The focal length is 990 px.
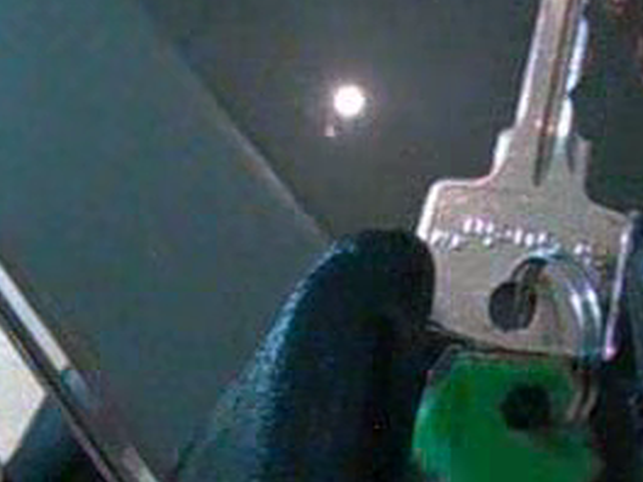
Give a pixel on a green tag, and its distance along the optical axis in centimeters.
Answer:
(510, 449), 10.2 centimeters

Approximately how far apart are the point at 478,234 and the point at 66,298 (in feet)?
0.187

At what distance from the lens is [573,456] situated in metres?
0.104

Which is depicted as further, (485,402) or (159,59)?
(159,59)

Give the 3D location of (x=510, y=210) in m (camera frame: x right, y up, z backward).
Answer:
(0.021, 0.003, -0.106)

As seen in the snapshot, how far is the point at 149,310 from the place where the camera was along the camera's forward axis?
0.130 meters

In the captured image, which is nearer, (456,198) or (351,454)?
(351,454)

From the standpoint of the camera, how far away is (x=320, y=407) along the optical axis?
70 millimetres

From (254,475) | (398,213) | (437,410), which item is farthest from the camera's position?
(398,213)

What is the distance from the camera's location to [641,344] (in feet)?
0.309

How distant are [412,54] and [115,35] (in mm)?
43

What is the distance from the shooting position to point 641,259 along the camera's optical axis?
9.3cm

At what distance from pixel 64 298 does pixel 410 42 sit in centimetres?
5.6

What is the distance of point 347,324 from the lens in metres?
0.079

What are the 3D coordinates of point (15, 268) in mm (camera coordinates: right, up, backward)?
(-40, -3, -136)

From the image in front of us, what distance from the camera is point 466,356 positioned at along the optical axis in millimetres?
102

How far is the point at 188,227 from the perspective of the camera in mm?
132

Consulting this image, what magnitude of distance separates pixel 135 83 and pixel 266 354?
0.240ft
